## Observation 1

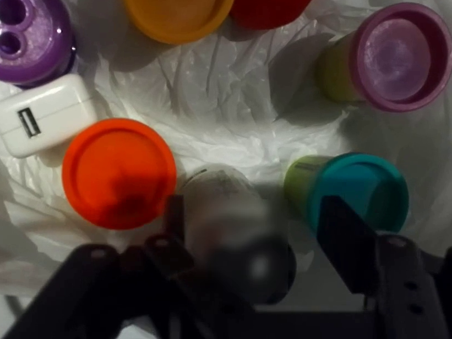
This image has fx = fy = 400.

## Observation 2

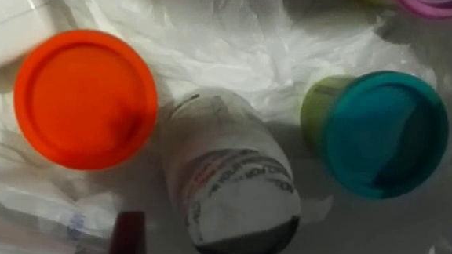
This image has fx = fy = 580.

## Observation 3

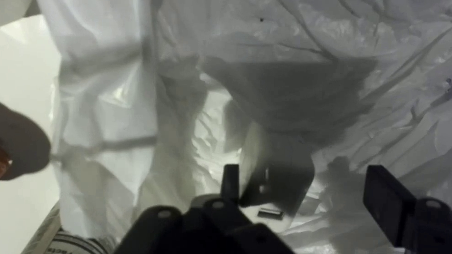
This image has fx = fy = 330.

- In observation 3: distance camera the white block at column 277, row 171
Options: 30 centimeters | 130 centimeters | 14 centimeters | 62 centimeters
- 14 centimeters
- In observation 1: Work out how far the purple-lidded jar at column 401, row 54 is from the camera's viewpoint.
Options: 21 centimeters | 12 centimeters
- 21 centimeters
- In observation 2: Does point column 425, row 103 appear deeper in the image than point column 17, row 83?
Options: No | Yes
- Yes
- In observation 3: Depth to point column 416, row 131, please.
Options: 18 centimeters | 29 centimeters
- 18 centimeters
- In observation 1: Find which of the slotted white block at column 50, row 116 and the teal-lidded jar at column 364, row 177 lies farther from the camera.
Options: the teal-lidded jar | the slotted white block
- the teal-lidded jar
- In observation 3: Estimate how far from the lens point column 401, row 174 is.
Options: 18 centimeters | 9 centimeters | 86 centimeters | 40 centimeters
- 18 centimeters
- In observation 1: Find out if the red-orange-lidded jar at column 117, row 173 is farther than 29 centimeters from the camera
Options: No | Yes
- No
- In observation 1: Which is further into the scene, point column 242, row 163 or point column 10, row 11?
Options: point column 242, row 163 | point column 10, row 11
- point column 242, row 163
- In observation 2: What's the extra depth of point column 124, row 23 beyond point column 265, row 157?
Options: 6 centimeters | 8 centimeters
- 6 centimeters
